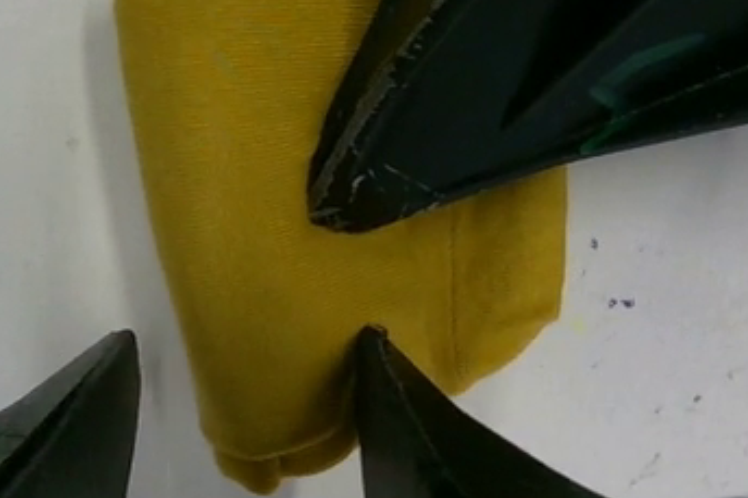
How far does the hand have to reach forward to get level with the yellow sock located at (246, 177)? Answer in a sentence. The axial distance from the jaws to the yellow sock located at (246, 177) is 0.6in.
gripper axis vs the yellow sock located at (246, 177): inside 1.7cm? no
